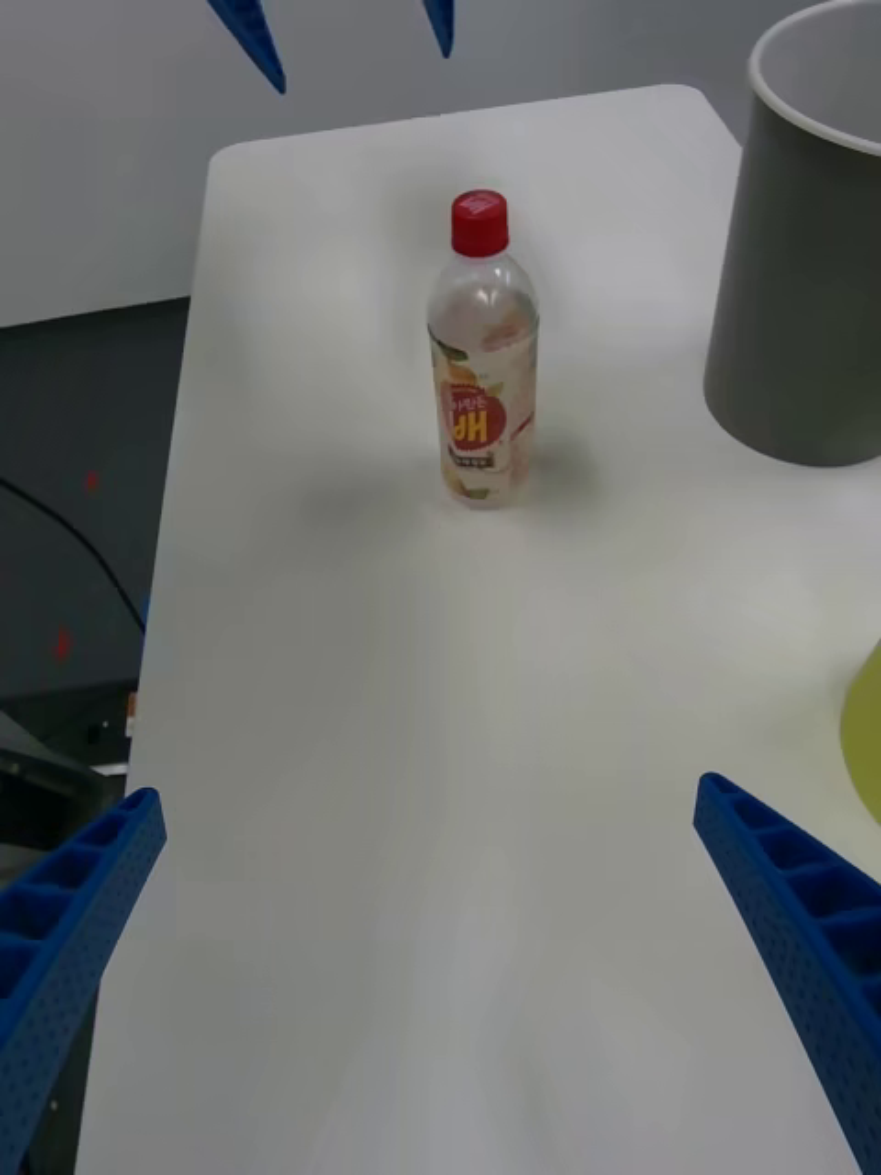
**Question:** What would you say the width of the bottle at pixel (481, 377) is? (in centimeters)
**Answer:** 6.0

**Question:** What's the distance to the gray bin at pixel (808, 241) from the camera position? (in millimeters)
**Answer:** 415

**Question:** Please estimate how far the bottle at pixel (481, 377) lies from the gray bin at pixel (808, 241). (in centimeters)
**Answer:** 20.8

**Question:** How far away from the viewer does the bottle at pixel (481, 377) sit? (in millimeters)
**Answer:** 412

